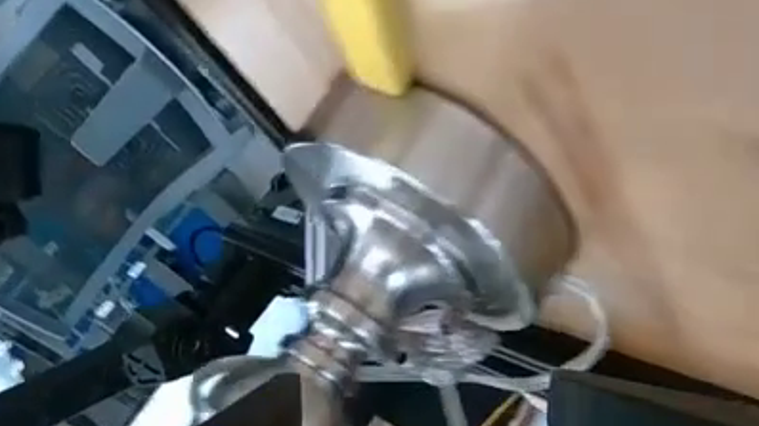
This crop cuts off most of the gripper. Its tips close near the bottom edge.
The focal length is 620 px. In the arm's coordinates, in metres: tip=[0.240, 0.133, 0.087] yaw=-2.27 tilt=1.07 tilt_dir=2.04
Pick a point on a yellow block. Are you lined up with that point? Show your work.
Yellow block: at (362, 29)
Where the gripper would land if lowered straight down: (702, 8)
Gap right in the picture ≈ -0.080 m
Gap up in the picture ≈ -0.052 m
Picture right, in the arm's axes = (cos(yaw), sin(yaw)) = (cos(-2.27), sin(-2.27)) = (-0.644, -0.765)
Picture up, in the arm's axes = (-sin(yaw), cos(yaw)) = (0.765, -0.644)
Move = gap right * picture right + gap up * picture up = -0.080 * (-0.644, -0.765) + (-0.052) * (0.765, -0.644) = (0.012, 0.095) m
Goal = tip + move = (0.240, 0.133) + (0.012, 0.095) = (0.252, 0.228) m
Distance to move = sqrt(0.012^2 + 0.095^2) = 0.096 m
Lined up (within 0.02 m)? 0.096 >= 0.02, so no
